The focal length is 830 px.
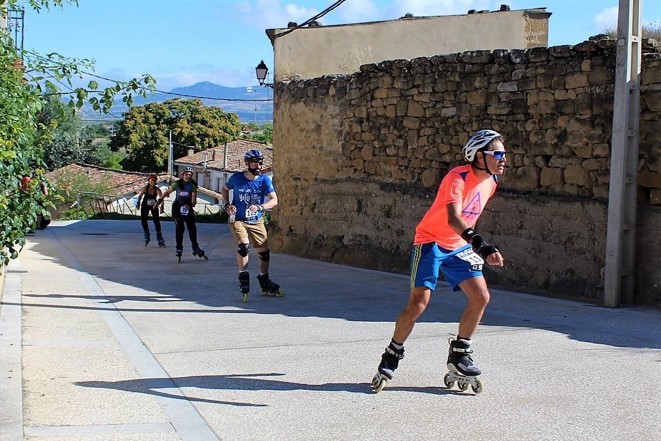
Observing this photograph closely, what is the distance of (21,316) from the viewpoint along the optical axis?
28.3ft

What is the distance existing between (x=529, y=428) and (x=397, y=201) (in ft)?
27.7

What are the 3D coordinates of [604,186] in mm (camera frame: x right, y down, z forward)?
(3150, -391, 9508)

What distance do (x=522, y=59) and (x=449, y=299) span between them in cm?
329

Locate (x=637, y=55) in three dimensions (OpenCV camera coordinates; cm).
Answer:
(332, -179, 896)

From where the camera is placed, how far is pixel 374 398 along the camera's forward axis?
5.55 metres

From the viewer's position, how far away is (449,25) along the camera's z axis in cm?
1892

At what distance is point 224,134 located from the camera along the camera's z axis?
7800 centimetres

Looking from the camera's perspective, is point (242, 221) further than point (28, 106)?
Yes

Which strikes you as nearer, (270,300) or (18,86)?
(18,86)

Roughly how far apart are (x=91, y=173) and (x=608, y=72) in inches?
2740

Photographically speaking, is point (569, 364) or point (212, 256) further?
point (212, 256)

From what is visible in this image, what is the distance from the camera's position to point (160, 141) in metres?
75.3

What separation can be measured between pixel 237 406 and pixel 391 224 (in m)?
8.15

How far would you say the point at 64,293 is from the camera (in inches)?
416

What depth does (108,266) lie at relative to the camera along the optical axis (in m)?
14.0

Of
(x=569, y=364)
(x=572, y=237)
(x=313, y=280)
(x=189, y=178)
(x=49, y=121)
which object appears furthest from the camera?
(x=189, y=178)

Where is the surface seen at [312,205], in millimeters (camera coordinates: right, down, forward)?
(-345, -289, 15555)

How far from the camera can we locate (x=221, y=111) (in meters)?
79.7

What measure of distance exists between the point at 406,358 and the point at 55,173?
7357 cm

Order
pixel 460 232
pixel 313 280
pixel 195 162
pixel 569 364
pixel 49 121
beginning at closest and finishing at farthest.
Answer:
pixel 460 232 → pixel 569 364 → pixel 49 121 → pixel 313 280 → pixel 195 162

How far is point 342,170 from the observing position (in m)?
14.7

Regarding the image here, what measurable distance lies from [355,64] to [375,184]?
17.7 feet
